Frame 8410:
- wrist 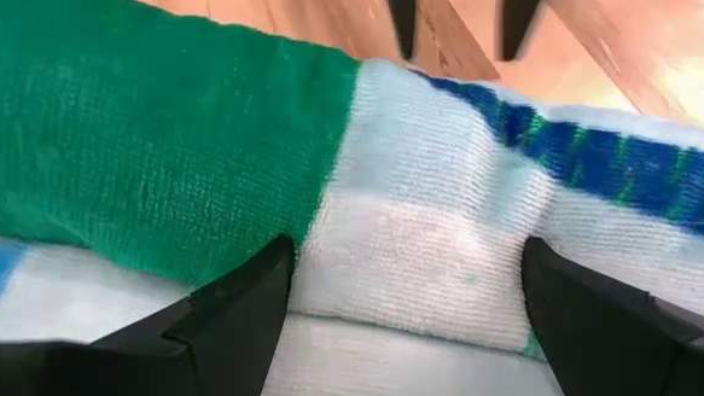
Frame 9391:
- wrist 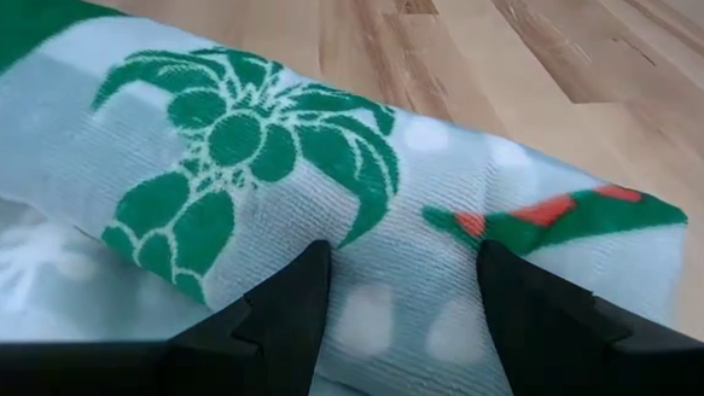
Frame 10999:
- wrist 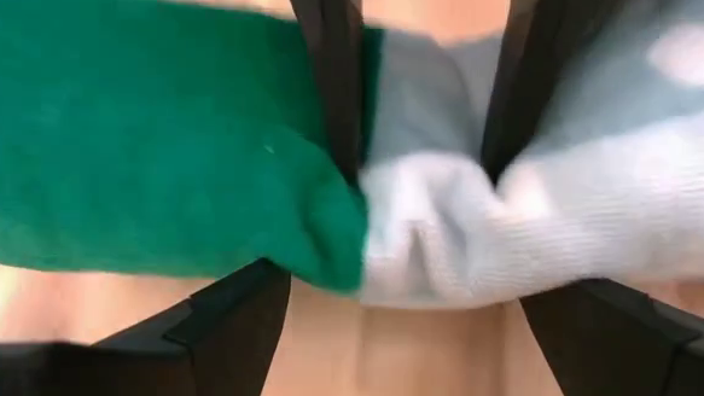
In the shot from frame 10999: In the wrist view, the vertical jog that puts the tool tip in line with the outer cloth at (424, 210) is 2 cm up.
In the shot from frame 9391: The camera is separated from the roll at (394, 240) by 11 cm.
